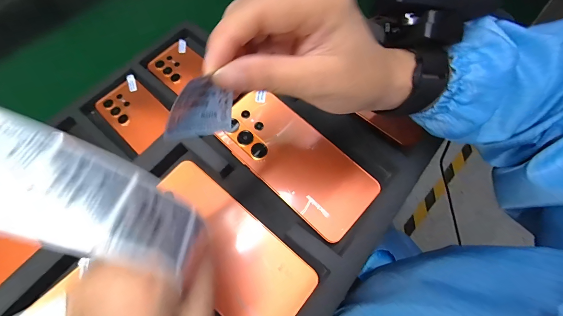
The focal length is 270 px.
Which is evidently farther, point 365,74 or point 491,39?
point 491,39

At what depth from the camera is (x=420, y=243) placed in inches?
43.86

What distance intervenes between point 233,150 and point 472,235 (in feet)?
1.932

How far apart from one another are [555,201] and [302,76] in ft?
0.686

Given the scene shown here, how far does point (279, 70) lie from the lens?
0.139 metres

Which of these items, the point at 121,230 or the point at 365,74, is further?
the point at 365,74

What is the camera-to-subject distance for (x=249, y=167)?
27.0 cm

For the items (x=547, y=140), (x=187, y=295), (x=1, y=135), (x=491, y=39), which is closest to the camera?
(x=1, y=135)

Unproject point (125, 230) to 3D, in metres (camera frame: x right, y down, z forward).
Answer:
(-0.071, 0.033, 0.124)

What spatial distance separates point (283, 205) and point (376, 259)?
0.847 ft

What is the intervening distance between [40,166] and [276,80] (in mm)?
115

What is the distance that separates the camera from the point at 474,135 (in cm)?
20.1

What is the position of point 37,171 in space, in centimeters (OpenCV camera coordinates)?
(-10.7, 0.6, 11.9)

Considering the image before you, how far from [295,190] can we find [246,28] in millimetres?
169

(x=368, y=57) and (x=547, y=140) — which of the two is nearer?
(x=368, y=57)

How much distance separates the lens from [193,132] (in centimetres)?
14.2

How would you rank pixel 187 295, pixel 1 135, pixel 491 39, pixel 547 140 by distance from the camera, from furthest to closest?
pixel 547 140
pixel 491 39
pixel 187 295
pixel 1 135

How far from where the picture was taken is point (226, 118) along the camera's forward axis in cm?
15.4

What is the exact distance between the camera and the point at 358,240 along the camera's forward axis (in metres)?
0.240

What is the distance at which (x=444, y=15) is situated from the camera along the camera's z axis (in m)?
0.163

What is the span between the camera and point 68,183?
4.84 inches

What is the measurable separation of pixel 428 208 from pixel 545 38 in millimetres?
1069

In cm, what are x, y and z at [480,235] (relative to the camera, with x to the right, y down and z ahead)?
(42.0, 16.3, 57.1)
